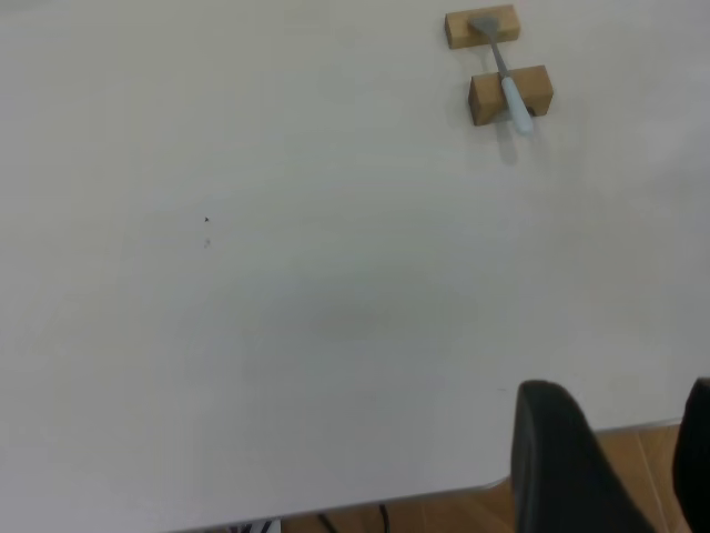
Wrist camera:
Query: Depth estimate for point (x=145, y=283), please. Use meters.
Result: The camera's distance to point (x=145, y=283) comes out to 0.538 metres.
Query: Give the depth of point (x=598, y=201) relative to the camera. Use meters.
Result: The distance between the lens and point (x=598, y=201) is 0.544 metres.
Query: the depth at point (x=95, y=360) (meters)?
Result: The camera's distance to point (x=95, y=360) comes out to 0.511 metres.
